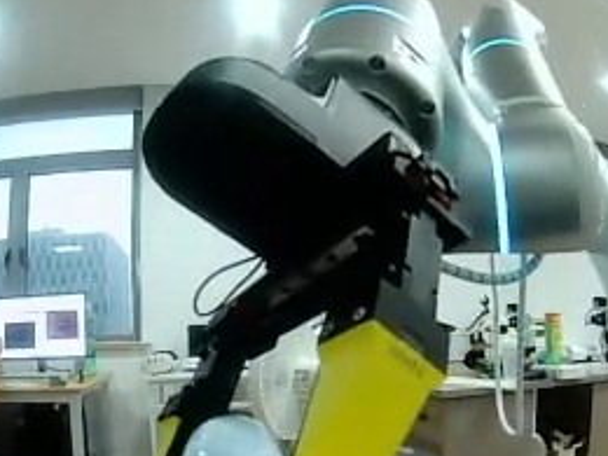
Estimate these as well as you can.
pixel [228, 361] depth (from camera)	0.7 feet
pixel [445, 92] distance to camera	1.0 feet
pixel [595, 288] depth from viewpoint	10.4 feet
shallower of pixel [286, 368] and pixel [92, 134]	pixel [286, 368]
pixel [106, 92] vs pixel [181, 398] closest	pixel [181, 398]
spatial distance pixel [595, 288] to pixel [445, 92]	11.7 feet
